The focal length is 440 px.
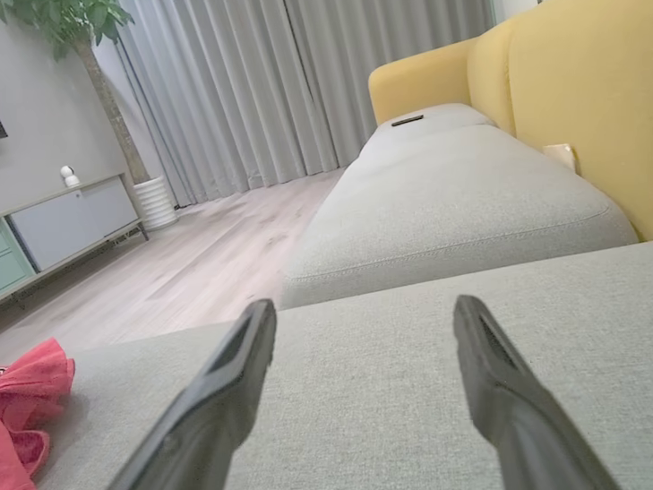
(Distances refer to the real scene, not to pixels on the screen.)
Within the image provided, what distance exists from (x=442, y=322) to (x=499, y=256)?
30.5 cm

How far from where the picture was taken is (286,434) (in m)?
0.28

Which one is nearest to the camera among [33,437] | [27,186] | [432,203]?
[33,437]

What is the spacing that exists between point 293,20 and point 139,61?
53.93 inches

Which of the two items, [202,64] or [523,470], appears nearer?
[523,470]

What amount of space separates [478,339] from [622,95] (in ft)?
2.35

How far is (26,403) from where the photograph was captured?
358 millimetres

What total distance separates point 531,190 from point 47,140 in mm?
3244

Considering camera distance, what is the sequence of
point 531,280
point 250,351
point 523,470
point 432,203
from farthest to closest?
1. point 432,203
2. point 531,280
3. point 250,351
4. point 523,470

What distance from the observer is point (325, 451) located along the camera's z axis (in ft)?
0.84

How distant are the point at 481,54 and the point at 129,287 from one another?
1.96 meters

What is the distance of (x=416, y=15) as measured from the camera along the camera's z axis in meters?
3.40

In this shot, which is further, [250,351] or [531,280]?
[531,280]

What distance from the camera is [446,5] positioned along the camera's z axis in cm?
333.0

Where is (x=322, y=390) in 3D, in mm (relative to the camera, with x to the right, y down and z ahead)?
(-3, 105, 315)

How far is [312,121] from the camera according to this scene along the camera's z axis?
12.439 ft

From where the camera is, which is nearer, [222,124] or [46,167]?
[46,167]

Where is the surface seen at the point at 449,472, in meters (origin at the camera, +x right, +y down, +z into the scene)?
(0.064, 0.118, 0.218)

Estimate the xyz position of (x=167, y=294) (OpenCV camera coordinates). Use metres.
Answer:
(-0.672, 0.213, 1.921)

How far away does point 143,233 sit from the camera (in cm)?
323.9

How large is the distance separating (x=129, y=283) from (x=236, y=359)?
2.40 metres

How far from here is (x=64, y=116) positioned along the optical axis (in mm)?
3232

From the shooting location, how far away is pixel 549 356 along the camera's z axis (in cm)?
27.6
